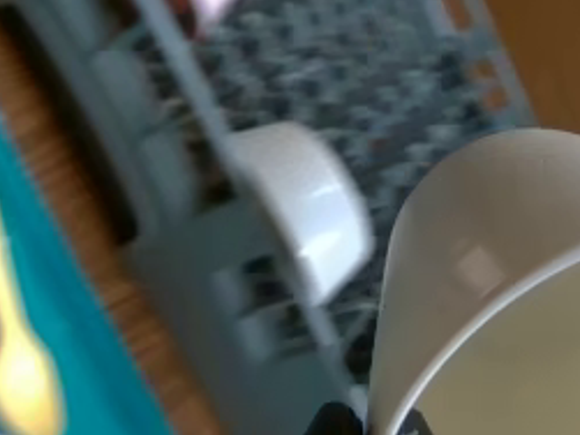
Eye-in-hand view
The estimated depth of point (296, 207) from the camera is 403mm.
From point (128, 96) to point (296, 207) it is 111mm.
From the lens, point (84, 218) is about 449mm away.
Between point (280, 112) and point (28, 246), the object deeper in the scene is point (280, 112).
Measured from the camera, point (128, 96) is 419mm away.
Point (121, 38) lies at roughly 410mm from the camera.
